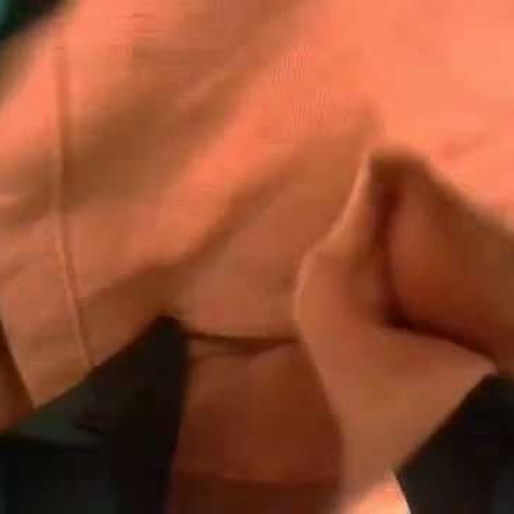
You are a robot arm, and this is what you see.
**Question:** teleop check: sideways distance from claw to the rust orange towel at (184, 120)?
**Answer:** 19 millimeters left, roughly.

